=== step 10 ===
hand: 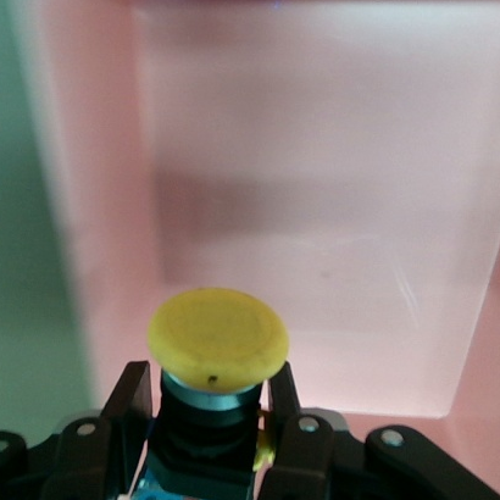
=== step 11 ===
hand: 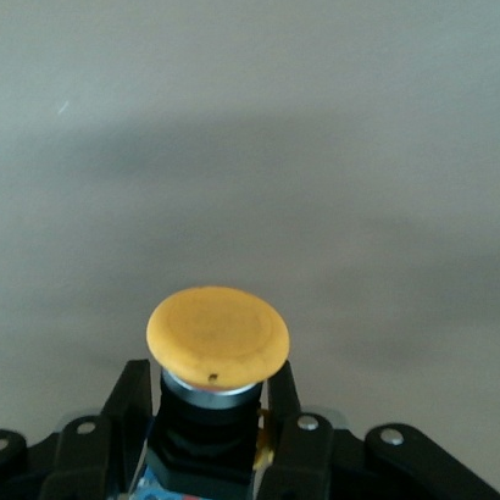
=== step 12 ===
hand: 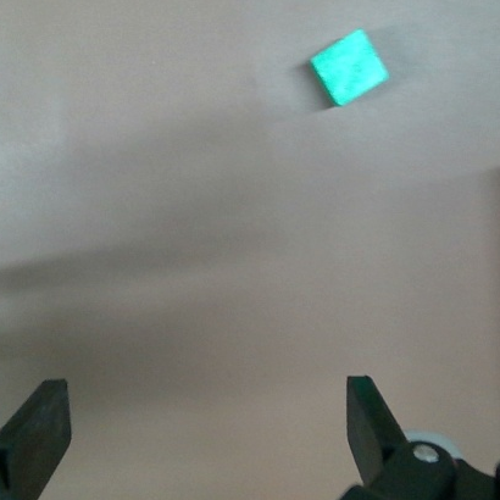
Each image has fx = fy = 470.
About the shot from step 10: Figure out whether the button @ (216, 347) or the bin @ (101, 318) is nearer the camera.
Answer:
The button
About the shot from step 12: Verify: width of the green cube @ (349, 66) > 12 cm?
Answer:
No
